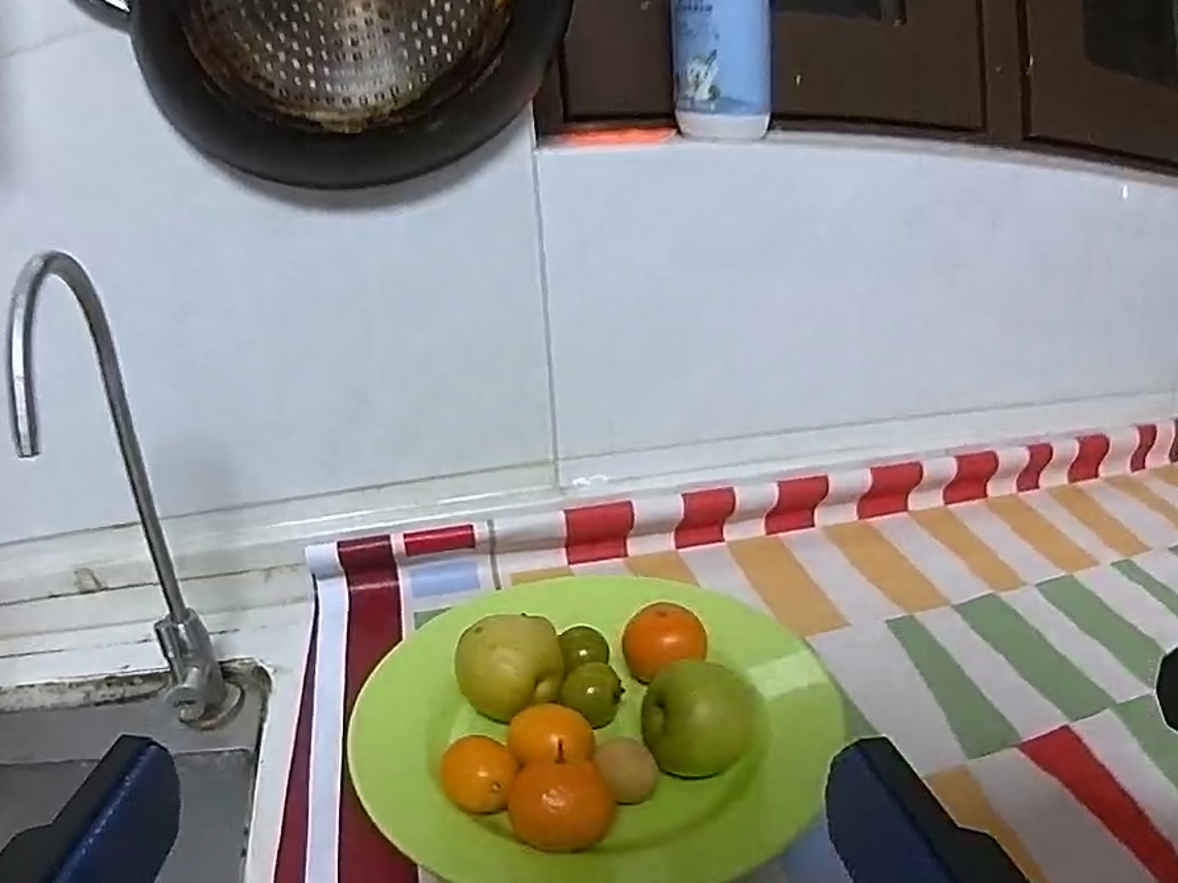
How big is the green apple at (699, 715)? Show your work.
True span ≈ 4.8 cm
Edges: (694, 776), (704, 660)
Span in pixels = sqrt((704 - 694)^2 + (776 - 660)^2) = 116 px
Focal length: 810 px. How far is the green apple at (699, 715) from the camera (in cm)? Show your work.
Distance from the camera = focal length * true span / span in pixels = 810 * 4.8 / 116 = 33.5 cm
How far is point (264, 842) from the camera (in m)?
0.32
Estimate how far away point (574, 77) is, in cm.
45.6
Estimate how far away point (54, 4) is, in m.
0.33
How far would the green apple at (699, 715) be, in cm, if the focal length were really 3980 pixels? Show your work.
Distance from the camera = focal length * true span / span in pixels = 3980 * 4.8 / 116 = 164.7 cm
